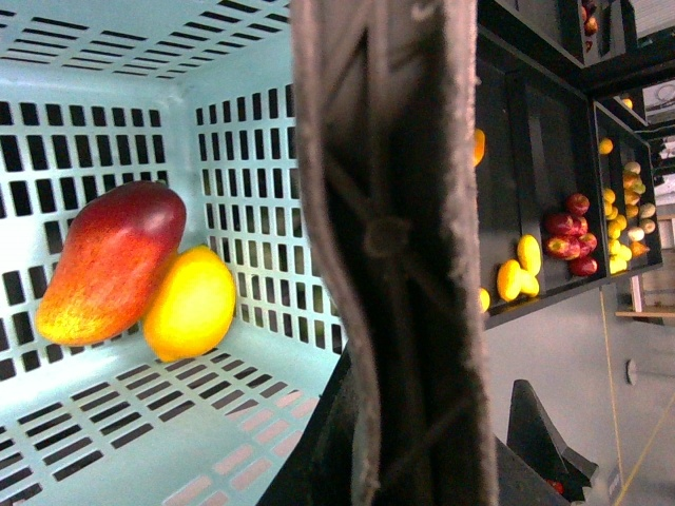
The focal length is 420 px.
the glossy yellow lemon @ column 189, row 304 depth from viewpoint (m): 0.30
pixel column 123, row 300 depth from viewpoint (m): 0.25
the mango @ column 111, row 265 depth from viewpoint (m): 0.24
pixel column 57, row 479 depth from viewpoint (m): 0.22
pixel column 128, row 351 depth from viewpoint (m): 0.31
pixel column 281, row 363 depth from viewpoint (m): 0.31
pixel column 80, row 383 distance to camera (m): 0.29
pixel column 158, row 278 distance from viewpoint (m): 0.28
